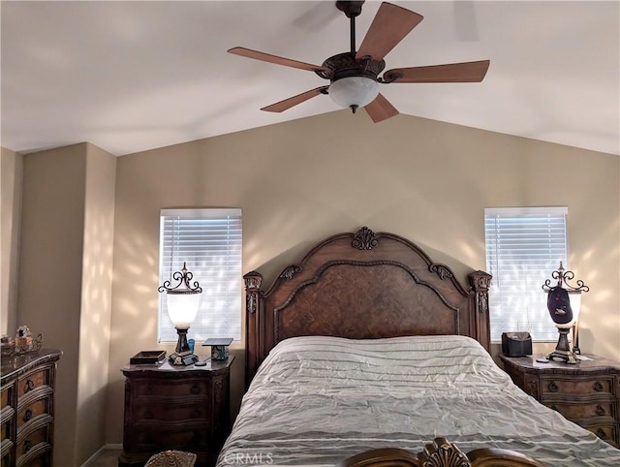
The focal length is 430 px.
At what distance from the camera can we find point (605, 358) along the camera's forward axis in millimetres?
3479

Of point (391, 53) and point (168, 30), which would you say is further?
point (391, 53)

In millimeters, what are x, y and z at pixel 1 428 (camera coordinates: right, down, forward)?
(-1548, 979, 2160)

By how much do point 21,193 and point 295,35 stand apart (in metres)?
2.41

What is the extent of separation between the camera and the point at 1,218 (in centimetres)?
305

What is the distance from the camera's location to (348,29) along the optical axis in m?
2.36

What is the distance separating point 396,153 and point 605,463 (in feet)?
8.65

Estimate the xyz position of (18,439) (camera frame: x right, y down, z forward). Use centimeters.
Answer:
(-156, 110, 231)

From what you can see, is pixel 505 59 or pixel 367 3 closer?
pixel 367 3

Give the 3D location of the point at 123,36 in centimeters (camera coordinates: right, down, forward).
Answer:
(-91, -96, 210)

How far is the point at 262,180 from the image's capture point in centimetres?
372

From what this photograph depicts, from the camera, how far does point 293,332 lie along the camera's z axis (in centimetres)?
345

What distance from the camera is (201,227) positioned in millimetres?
3711

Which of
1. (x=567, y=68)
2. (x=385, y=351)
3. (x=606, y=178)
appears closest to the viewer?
(x=567, y=68)

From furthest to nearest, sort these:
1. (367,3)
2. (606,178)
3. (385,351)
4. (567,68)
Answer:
(606,178)
(385,351)
(567,68)
(367,3)

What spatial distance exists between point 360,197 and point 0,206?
2.70 meters

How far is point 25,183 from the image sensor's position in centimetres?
326

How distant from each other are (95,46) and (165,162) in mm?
1652

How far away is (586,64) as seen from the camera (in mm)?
2467

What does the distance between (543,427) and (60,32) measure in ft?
9.43

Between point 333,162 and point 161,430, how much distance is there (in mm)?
2475

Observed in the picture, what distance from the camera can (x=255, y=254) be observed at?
3656 millimetres
